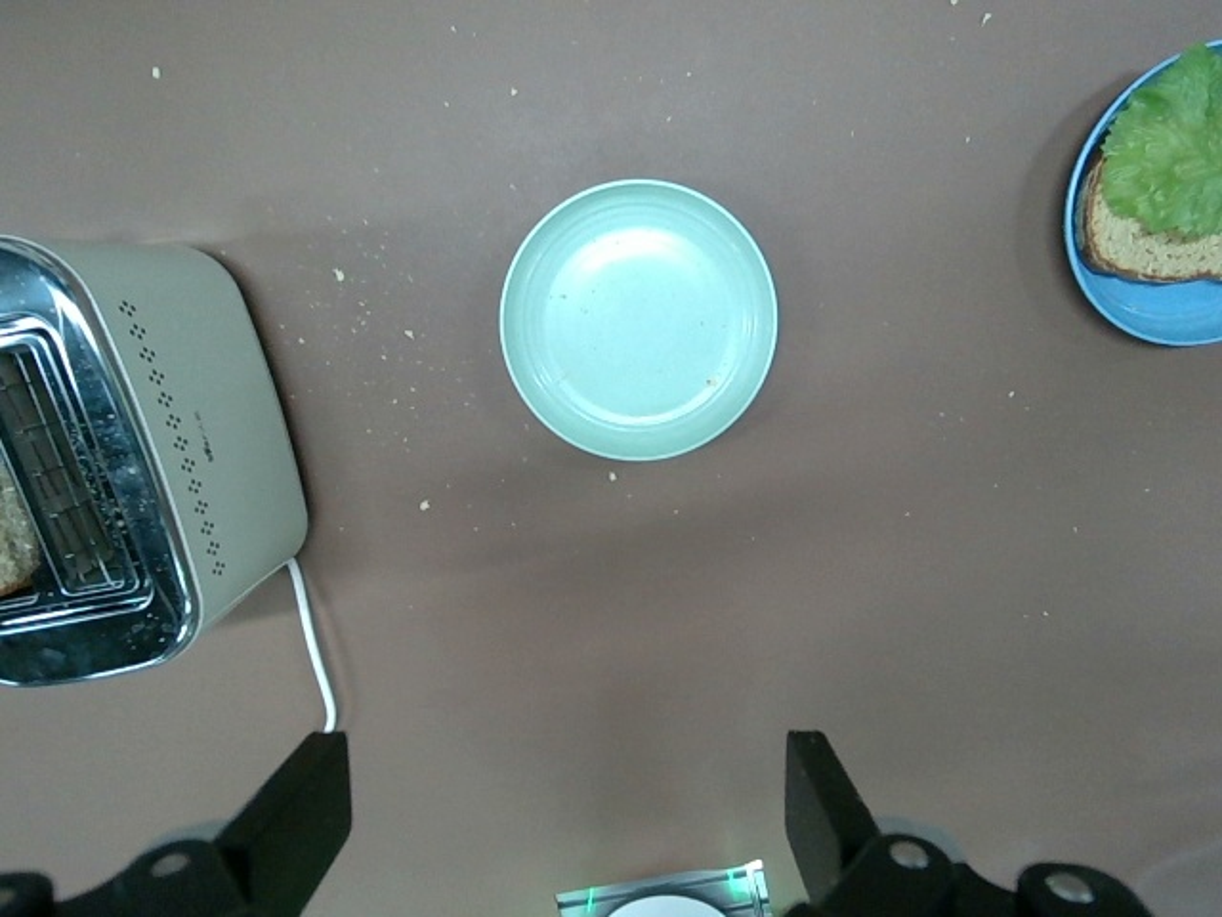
Estimate depth: the blue plate at column 638, row 300.
Around 54.2 cm

width of the blue plate at column 638, row 300?
Around 19.7 cm

For the log: distance between the toaster at column 155, row 501 and the blue plate at column 638, row 300?
Around 33.4 cm

